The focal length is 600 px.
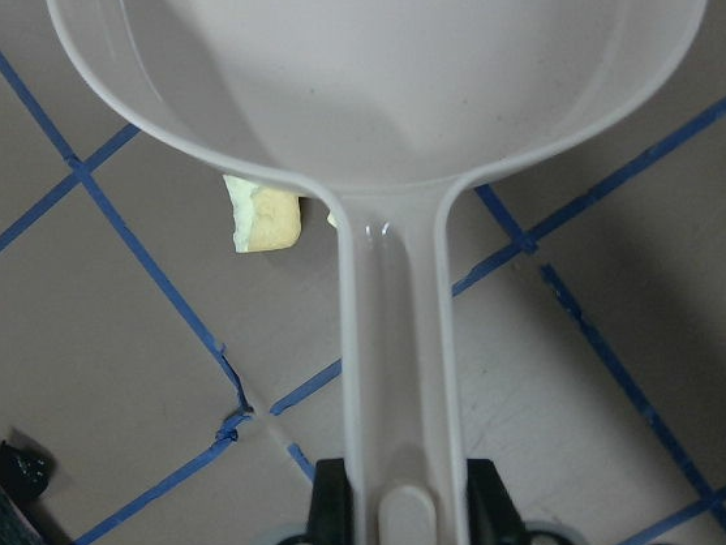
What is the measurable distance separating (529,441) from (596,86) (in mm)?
309

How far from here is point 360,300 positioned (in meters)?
0.16

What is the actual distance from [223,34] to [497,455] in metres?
0.36

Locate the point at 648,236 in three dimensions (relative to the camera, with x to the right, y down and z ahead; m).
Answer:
(0.198, -0.025, 0.421)

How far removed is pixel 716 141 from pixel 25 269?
52.2 centimetres

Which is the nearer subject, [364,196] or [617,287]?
[364,196]

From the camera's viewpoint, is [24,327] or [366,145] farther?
[24,327]

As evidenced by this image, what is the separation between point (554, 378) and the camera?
1.456 feet

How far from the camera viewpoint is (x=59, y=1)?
19.1cm

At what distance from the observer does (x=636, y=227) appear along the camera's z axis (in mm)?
421

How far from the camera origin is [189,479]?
19.46 inches

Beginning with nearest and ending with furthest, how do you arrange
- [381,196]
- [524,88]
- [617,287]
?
[381,196] < [524,88] < [617,287]

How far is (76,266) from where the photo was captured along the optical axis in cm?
48.0

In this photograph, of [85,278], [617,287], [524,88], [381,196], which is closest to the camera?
[381,196]

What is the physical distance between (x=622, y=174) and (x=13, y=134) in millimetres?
456

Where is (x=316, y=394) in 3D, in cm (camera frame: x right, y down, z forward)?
(-3.7, 9.5, 47.0)

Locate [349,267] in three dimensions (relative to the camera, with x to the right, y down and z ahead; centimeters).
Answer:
(-0.4, -0.1, 16.2)

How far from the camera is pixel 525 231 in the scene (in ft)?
1.42

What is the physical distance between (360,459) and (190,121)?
13.6 centimetres

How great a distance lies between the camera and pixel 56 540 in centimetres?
52.0

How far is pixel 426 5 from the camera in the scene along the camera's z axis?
229 millimetres

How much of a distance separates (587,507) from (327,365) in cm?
22.3

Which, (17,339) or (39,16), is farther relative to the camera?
(17,339)
